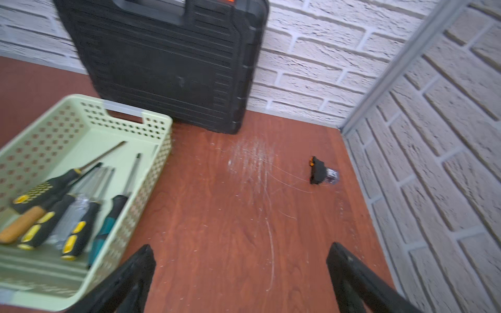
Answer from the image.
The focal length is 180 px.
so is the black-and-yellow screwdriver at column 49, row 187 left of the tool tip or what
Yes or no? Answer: yes
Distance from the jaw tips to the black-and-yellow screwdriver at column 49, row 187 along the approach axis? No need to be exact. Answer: 18 centimetres
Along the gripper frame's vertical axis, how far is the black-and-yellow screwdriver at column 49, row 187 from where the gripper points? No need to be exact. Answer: down: 10 centimetres
